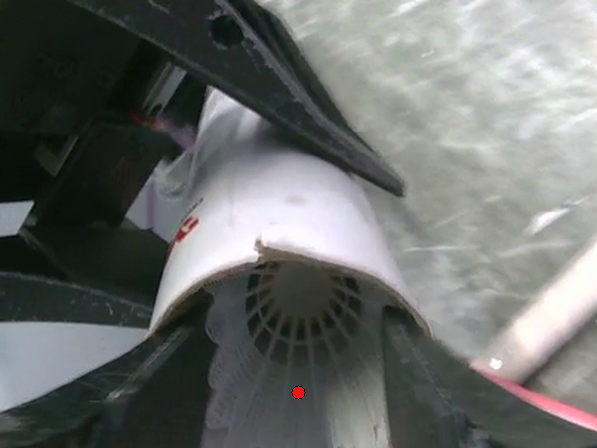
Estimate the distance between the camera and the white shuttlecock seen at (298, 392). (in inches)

About 6.3 inches

